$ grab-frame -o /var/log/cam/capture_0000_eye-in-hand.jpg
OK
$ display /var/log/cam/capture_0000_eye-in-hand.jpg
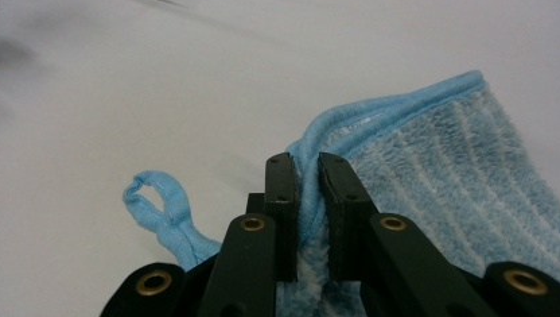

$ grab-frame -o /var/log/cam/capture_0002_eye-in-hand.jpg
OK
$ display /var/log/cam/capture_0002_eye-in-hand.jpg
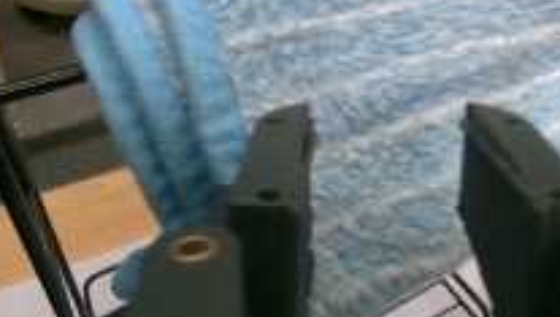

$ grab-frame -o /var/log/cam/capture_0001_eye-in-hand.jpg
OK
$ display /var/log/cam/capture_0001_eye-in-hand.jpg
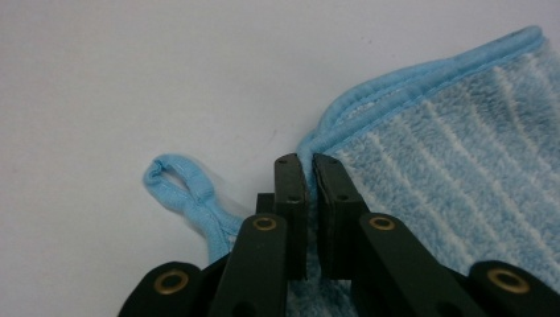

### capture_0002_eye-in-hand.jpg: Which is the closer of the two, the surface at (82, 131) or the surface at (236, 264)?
surface at (236, 264)

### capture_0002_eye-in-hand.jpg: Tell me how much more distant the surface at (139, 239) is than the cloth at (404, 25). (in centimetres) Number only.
30.2

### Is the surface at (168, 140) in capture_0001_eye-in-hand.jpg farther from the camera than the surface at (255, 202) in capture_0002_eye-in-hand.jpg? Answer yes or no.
yes

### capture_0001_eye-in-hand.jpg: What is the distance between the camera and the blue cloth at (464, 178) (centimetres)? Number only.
10.5

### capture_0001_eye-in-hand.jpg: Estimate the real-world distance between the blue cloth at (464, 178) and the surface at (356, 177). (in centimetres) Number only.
4.2

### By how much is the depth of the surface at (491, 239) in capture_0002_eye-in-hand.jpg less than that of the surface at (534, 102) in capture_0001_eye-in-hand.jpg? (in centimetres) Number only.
2.2

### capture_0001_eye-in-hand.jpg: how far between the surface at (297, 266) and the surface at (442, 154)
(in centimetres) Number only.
6.9

